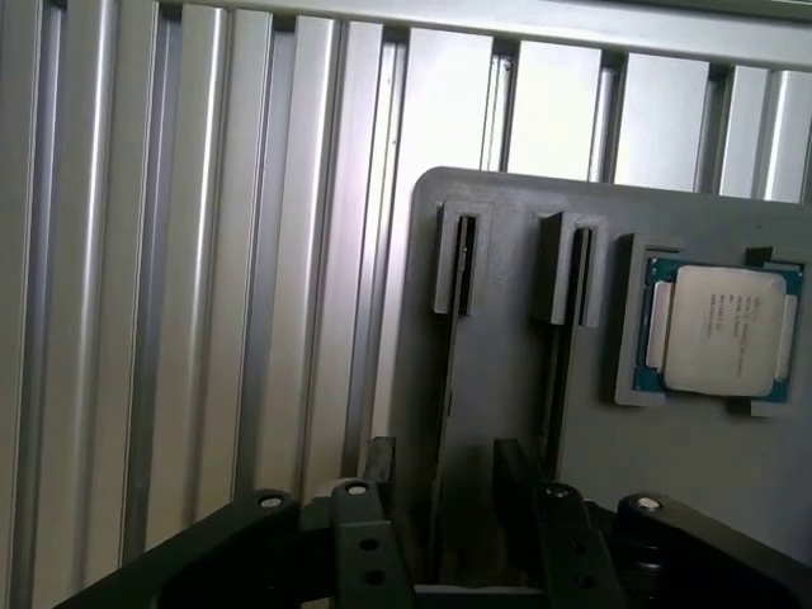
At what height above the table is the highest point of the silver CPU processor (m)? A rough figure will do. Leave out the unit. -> 0.02
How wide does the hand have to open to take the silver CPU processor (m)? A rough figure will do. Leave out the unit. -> 0.05
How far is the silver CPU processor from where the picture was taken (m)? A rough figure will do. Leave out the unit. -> 0.16
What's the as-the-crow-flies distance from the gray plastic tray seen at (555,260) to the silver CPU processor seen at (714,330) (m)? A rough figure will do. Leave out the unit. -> 0.06
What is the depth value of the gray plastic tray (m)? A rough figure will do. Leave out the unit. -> 0.15
